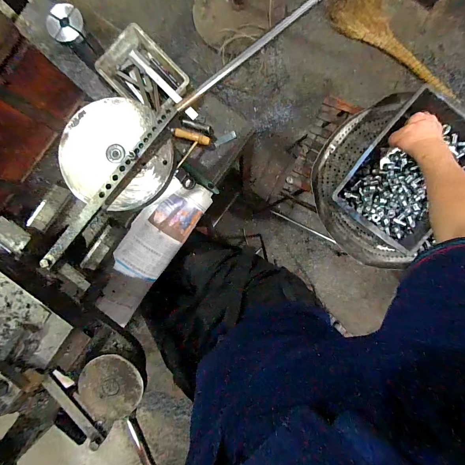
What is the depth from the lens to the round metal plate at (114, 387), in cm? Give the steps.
Edge pixels: (77, 387), (144, 387)
True size across the line of sight ≈ 10.4 cm
Size in pixels = 144 - 77 = 67 px
Focal length ≈ 250 px
Distance from the camera = focal length · true size / size in pixels = 250 · 10.4 / 67 = 38.8 cm
